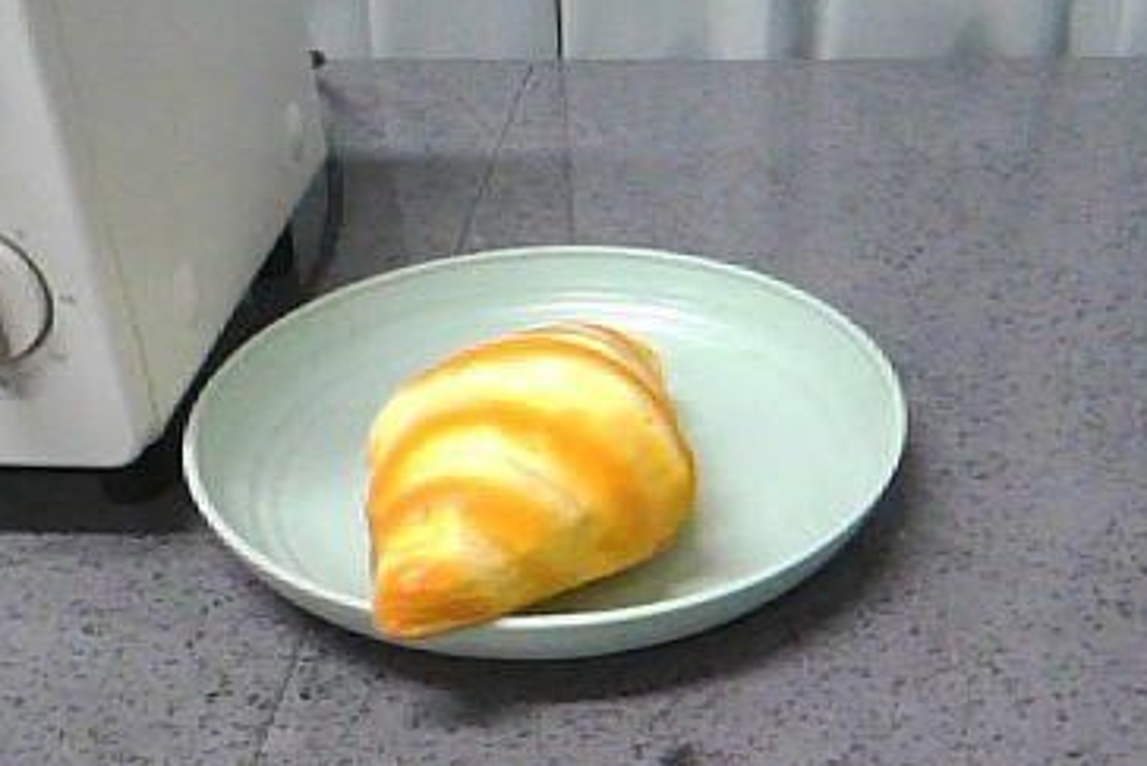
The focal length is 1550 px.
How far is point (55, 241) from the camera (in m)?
0.371
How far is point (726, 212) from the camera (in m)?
0.593
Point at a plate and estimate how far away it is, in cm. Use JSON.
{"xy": [786, 392], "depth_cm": 46.1}
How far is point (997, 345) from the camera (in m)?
0.505
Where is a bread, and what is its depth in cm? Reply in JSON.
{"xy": [534, 464], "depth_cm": 35.3}
